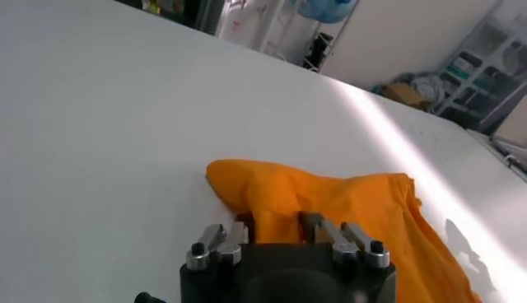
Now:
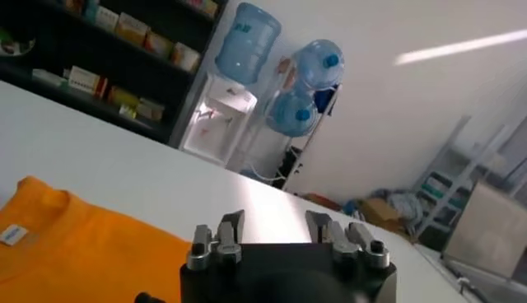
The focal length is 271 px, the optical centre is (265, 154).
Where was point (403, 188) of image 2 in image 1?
[427, 71]
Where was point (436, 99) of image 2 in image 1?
out of view
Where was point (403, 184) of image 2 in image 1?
[429, 66]
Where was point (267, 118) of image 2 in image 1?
[302, 2]
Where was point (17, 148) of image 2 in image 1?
[189, 77]
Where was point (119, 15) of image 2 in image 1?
out of view
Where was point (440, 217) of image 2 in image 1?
[459, 98]
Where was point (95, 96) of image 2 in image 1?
out of view
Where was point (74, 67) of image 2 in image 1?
out of view
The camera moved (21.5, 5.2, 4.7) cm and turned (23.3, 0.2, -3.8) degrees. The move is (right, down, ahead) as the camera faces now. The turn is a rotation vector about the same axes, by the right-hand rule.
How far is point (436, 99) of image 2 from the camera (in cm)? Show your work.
Match in image 1: out of view, so can't triangulate
Depth ≈ 216.7 cm
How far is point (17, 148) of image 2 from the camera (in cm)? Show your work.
Match in image 1: (189, 77)
Lens distortion: small
With the camera's turn undone = (189, 77) rotated by (-23.3, -0.2, 3.8) degrees = (192, 185)
Disparity in x = 192 − 17 = 175 px
Pixels from centre = 192 − 265 = -73 px
Depth = (focal length × move right − pixels from centre × move ahead) ÷ disparity = (271 × 21.5 − (-73) × 4.7) ÷ 175 = (5826.5 − (-343.1)) ÷ 175 = 6169.6 ÷ 175 = 35.3 cm
